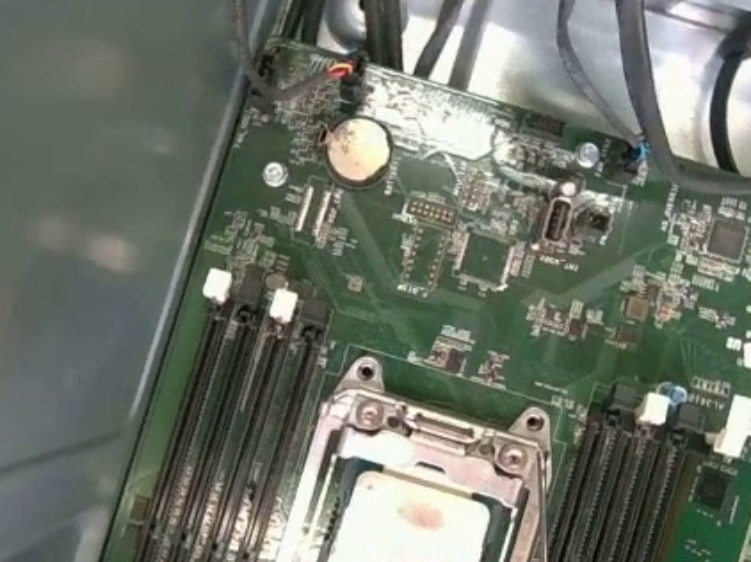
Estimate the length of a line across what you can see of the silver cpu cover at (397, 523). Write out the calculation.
True size ≈ 7.6 cm
Edge pixels: (296, 494), (529, 561)
Size in pixels = √((529 − 296)² + (561 − 494)²) = 242 px
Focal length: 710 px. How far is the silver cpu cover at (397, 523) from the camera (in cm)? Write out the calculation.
Depth = focal length × true size ÷ size in pixels = 710 × 7.6 ÷ 242 = 22.3 cm
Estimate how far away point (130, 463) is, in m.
0.226
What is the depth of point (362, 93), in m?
0.228
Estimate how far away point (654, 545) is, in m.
0.219
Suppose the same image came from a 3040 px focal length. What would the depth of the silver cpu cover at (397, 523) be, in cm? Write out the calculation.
Depth = focal length × true size ÷ size in pixels = 3040 × 7.6 ÷ 242 = 95.5 cm
